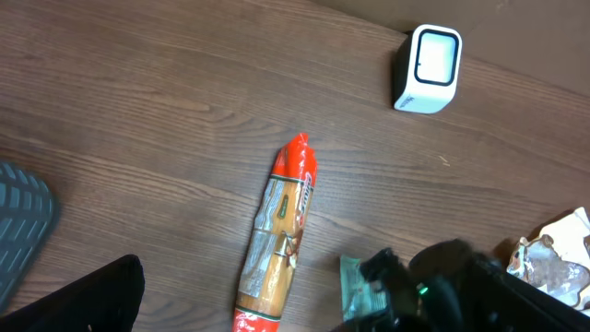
**Can you tell how far the surface at x=344, y=83 is from the camera?**
0.524 metres, roughly.

**Does the surface at x=107, y=160 fall at a range of less than 0.23 metres from the camera?**
no

**Which of the surface at x=527, y=310 and the surface at x=299, y=89 is the camera farther from?**
The surface at x=299, y=89, it's more distant.

**Which has the lower depth value, the surface at x=473, y=287 or the surface at x=344, y=239?**
Closer: the surface at x=473, y=287

